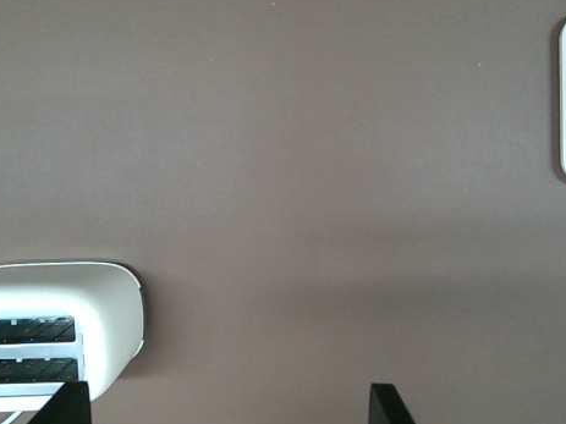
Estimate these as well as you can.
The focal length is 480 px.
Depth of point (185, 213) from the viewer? Approx. 0.614 metres
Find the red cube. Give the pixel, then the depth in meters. Can't see any red cube
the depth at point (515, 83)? Approx. 0.636 metres
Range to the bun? Bun not found
